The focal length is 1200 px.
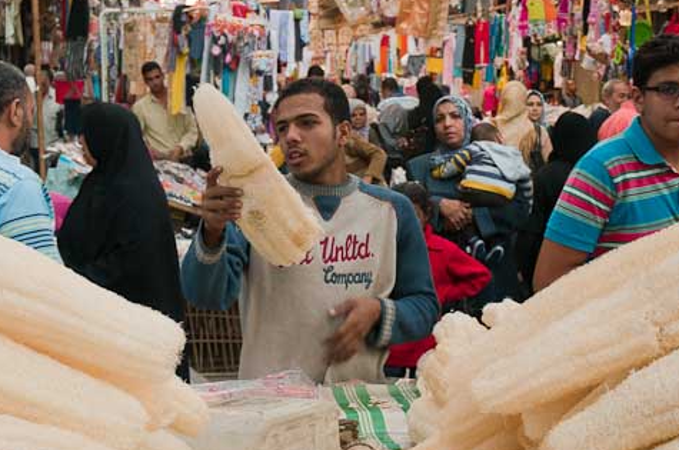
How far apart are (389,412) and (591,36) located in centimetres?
1362

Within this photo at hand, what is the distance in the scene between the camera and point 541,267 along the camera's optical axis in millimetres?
3745

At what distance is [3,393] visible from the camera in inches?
59.6

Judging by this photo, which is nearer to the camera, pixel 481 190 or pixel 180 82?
pixel 481 190

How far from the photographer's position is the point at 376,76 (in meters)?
25.7

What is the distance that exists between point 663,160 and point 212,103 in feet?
4.67

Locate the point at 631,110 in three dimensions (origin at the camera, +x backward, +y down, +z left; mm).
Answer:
(-7963, -756, -1929)

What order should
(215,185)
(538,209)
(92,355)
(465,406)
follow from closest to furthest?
(92,355)
(465,406)
(215,185)
(538,209)

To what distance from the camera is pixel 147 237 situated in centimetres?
550

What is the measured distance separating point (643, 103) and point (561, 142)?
3430 mm

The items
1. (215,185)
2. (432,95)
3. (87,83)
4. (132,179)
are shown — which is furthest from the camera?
(87,83)

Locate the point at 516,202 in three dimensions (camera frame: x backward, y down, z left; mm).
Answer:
(-7792, -148, -1150)

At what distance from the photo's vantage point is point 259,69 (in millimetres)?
14783

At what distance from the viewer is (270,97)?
15.1m

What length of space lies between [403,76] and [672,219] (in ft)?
64.7

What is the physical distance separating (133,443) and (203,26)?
43.5ft

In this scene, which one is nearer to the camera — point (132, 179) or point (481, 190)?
point (132, 179)

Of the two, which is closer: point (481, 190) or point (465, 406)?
point (465, 406)

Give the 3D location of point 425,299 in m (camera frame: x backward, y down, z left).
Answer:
(-3.79, 0.24, -0.27)

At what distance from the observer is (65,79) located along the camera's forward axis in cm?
1814

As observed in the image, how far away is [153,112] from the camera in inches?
474

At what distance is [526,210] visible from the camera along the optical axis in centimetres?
783

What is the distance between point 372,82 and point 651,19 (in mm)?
10842
